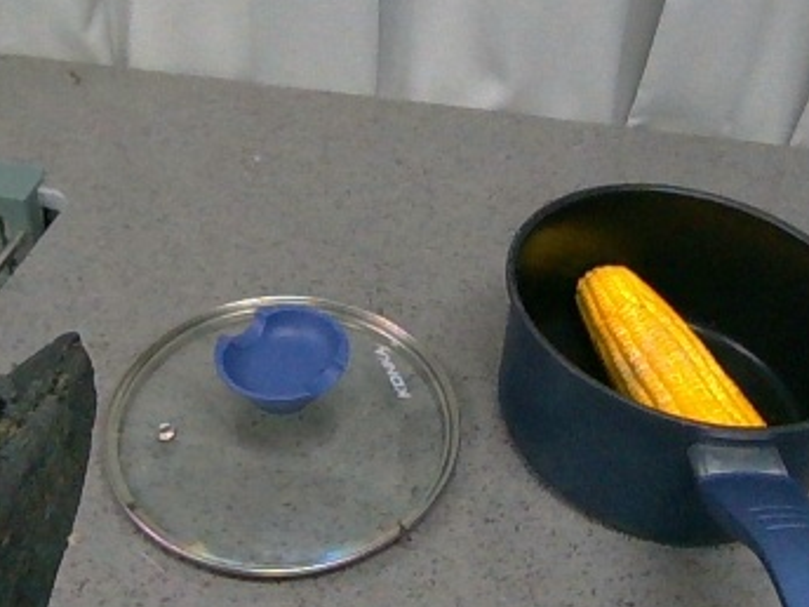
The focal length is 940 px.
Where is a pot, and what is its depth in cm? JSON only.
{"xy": [786, 318], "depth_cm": 47.6}
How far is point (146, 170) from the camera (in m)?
0.640
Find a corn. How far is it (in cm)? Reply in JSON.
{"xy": [657, 361], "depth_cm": 42.0}
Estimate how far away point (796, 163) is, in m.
0.699
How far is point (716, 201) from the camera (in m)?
0.485
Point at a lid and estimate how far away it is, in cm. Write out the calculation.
Location: (248, 488)
Edge pixels: (281, 297), (281, 577)
Apparent size = 577 − 297 = 280 px
Actual size ≈ 12.6 cm
Distance from the camera = focal length × actual size / apparent size = 940 × 12.6 / 280 = 42.3 cm
